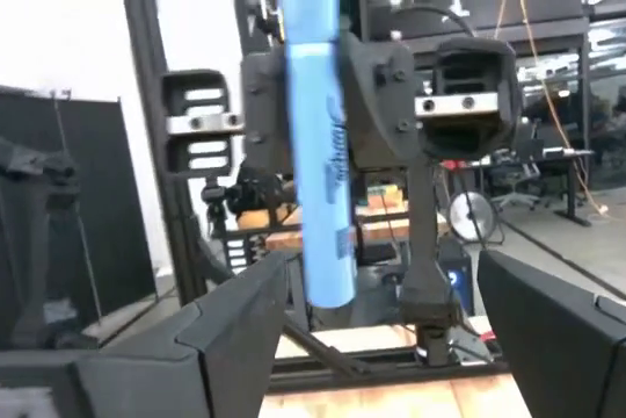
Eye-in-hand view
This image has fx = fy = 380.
whats the distance gripper tips -> the blue marker located at <305, 115>
Measure in centimetres. Number only.
Answer:
5.3
